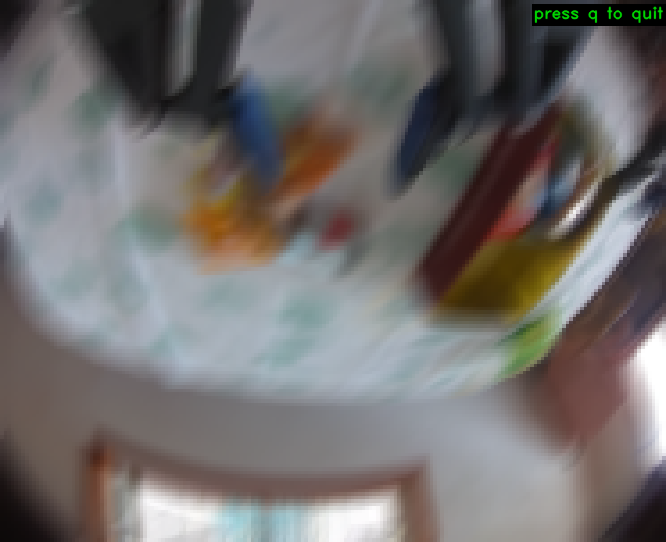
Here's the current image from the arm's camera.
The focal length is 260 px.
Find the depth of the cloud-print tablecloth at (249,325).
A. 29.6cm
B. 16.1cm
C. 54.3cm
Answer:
A.
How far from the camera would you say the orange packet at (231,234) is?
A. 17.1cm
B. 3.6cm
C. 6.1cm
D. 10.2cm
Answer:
A.
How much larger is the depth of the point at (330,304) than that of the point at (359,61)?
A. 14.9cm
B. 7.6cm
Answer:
A.
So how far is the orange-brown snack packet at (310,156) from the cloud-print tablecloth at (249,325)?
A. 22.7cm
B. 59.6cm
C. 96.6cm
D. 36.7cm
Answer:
A.
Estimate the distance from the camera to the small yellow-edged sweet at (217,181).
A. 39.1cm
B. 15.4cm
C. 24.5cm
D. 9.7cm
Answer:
B.
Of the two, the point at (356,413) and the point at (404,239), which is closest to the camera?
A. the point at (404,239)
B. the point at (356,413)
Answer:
A.
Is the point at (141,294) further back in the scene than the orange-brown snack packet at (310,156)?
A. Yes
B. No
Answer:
A.
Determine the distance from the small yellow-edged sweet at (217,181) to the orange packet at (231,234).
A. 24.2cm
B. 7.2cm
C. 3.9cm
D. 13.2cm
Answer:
C.
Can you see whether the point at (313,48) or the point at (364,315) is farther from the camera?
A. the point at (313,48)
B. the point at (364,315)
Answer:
B.
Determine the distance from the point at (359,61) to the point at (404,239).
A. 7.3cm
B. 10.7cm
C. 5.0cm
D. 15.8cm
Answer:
D.
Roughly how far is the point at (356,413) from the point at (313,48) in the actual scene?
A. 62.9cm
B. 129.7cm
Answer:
B.
